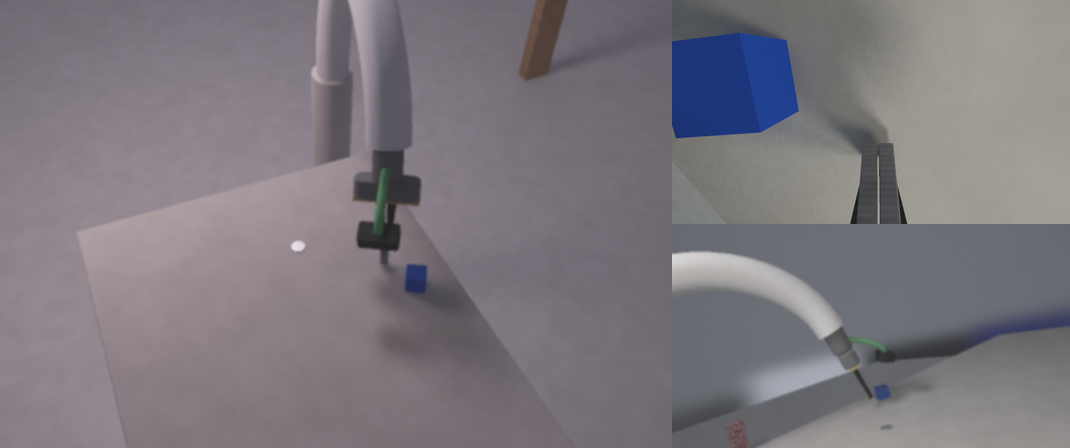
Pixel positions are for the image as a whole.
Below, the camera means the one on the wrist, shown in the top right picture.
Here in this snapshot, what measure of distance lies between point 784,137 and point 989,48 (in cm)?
9.9

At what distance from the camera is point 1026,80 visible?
0.315ft

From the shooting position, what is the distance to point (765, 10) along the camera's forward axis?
100 millimetres

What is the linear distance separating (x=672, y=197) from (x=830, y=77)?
4.268 ft

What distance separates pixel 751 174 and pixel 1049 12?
15.0 cm

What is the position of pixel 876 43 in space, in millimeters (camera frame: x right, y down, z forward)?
(2, -29, 99)

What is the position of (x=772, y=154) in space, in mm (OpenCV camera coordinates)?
(-49, 21, 116)

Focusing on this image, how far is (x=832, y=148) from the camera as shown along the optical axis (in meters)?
0.112

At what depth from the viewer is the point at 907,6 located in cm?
9.4

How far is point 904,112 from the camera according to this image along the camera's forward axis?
104 millimetres

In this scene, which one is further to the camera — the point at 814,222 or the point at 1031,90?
the point at 814,222

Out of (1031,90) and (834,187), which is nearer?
(1031,90)

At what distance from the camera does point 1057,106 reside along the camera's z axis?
9.7 centimetres

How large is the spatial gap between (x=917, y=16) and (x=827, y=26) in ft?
0.123

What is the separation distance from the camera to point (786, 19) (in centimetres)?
10.0

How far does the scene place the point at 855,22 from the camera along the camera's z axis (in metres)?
0.098
